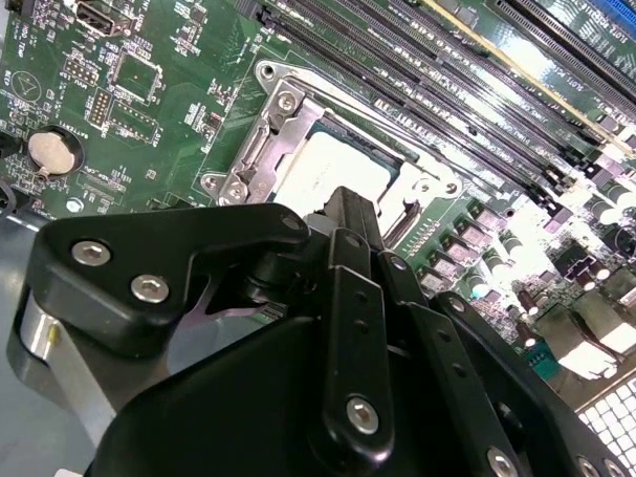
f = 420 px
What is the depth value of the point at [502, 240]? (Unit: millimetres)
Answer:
Close to 202 millimeters.
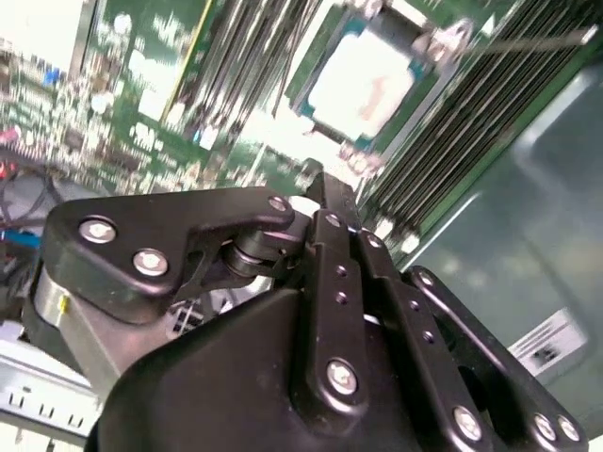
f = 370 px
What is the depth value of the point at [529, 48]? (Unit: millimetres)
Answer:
Close to 183 millimeters.
